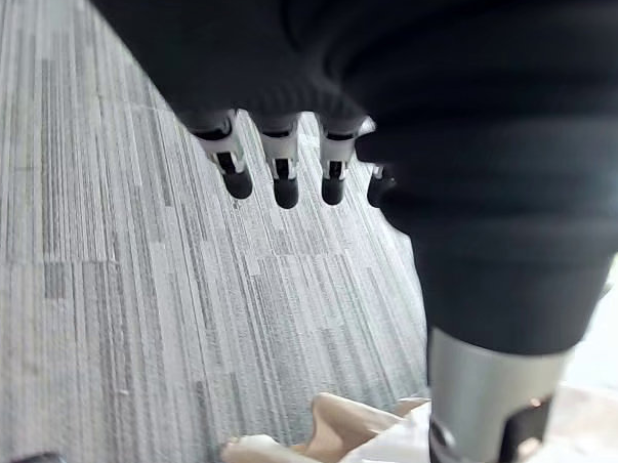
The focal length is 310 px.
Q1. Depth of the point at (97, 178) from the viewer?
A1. 68.2 cm

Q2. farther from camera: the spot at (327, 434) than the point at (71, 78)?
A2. no

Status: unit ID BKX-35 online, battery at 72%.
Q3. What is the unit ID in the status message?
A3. BKX-35

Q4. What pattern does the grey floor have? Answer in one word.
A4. Striped

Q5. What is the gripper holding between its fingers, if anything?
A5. Nothing that can be seen.

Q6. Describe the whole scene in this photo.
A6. A black robotic hand with white and black jointed fingers reaches in from the top and right, close to the camera. Below it is a grey floor covered in thin streaky lines. Some crumpled beige and white material lies along the bottom edge, and the right side is very bright.

